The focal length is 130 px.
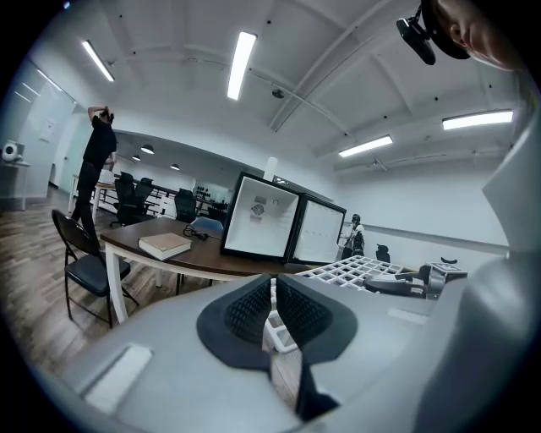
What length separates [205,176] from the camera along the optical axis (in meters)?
3.31

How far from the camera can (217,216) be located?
2.18m

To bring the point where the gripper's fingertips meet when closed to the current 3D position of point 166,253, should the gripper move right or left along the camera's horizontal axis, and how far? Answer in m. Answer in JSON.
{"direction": "left", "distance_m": 0.426}

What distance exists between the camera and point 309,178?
357.1 cm

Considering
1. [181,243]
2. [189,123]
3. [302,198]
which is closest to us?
[181,243]

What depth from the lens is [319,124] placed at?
2529 mm

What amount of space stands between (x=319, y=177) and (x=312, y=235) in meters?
3.36

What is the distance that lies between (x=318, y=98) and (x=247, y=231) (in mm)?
2640

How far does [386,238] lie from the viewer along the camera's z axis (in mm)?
2430

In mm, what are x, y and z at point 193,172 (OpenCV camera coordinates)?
(-2225, -1144, 3169)

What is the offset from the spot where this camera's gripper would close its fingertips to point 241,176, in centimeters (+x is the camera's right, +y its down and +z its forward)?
(-17.5, -25.0, 55.3)

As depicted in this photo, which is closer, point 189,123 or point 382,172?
point 189,123

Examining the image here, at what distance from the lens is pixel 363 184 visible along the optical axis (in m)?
3.23

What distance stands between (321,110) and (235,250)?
8.566ft

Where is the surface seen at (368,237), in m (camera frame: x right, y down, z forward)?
(2.528, 0.649, 2.877)

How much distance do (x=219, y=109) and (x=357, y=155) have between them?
12.173ft

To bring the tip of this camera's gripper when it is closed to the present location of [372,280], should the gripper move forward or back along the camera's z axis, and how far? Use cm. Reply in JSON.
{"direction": "forward", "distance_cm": 6.5}

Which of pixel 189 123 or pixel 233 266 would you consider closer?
pixel 233 266

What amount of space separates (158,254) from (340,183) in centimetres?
471.0

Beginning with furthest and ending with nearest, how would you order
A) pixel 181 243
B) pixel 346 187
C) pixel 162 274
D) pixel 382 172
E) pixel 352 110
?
1. pixel 346 187
2. pixel 382 172
3. pixel 352 110
4. pixel 162 274
5. pixel 181 243

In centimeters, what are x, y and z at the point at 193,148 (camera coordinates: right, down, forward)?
(-184.3, -151.7, 254.6)

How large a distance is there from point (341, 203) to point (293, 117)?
2.90 meters

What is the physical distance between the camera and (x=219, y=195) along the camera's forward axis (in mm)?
3619

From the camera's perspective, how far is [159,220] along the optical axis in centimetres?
83.5

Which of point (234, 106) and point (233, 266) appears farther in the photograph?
point (234, 106)

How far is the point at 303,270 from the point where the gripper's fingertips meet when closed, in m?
0.74

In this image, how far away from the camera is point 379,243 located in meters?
2.55
